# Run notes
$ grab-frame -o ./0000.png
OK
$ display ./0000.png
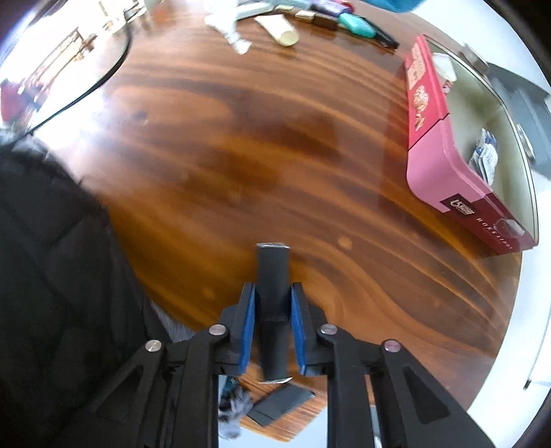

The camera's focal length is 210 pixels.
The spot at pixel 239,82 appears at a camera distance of 0.156 meters.
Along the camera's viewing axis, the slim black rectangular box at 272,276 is 0.112 meters out.
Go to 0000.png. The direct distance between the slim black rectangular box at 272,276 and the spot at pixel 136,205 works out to 0.116 meters.
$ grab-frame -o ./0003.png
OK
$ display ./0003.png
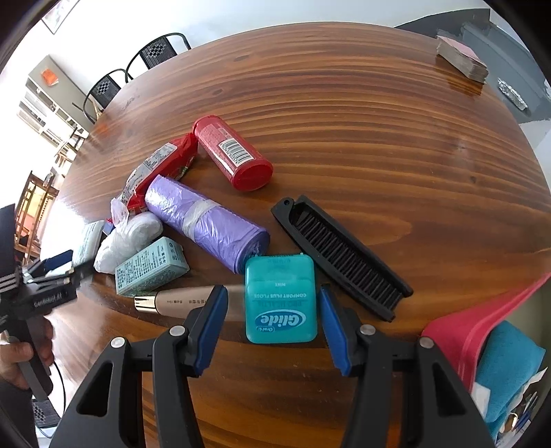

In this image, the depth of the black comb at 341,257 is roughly 0.117 meters.
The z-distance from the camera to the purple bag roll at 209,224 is 0.125 meters.
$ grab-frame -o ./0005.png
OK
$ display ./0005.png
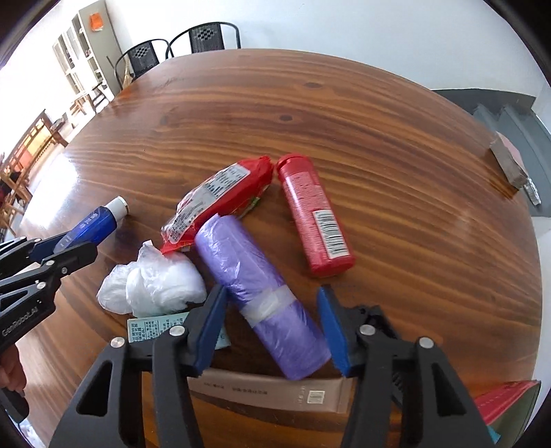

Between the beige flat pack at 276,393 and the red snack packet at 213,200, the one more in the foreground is the beige flat pack.
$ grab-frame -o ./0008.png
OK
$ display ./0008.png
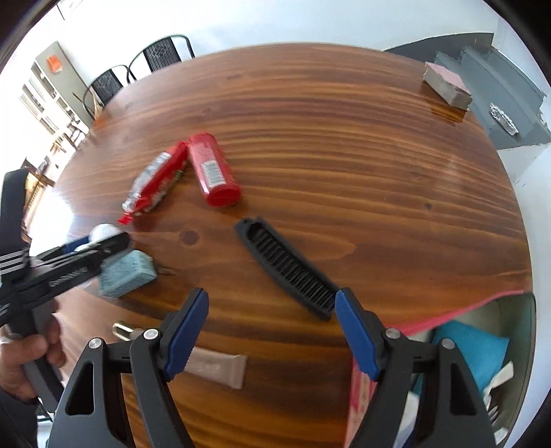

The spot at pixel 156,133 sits 0.271 meters from the camera.
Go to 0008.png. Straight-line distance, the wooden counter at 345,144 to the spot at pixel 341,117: 0.053 meters.
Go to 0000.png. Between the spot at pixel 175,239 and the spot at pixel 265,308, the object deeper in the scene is the spot at pixel 175,239.
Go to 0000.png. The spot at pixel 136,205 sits 0.137 meters from the camera.
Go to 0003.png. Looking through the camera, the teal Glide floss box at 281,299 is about 0.107 meters away.
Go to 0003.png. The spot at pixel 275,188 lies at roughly 0.159 meters from the camera.
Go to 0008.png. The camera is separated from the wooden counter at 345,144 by 0.206 meters.
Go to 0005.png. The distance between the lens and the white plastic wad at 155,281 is 0.108 meters.
